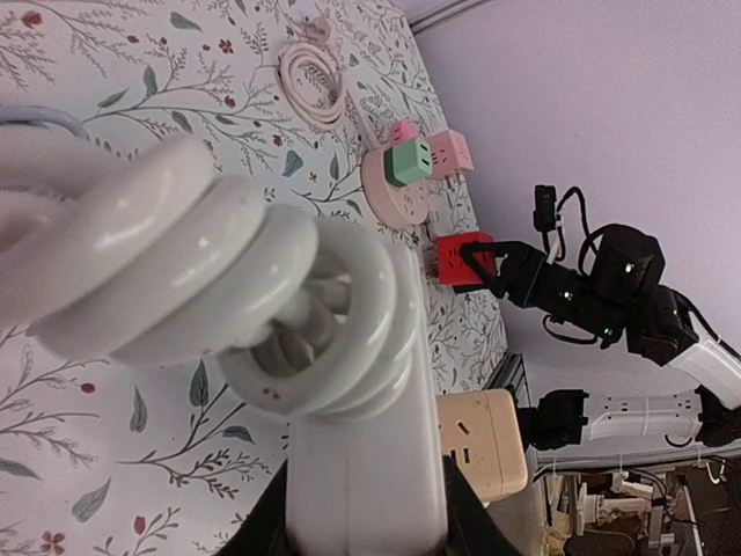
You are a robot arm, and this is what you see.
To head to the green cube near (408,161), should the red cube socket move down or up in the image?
Up
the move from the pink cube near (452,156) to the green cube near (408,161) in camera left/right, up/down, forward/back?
Left: 0.078 m; down: 0.050 m; back: 0.144 m
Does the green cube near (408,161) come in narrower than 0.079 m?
Yep
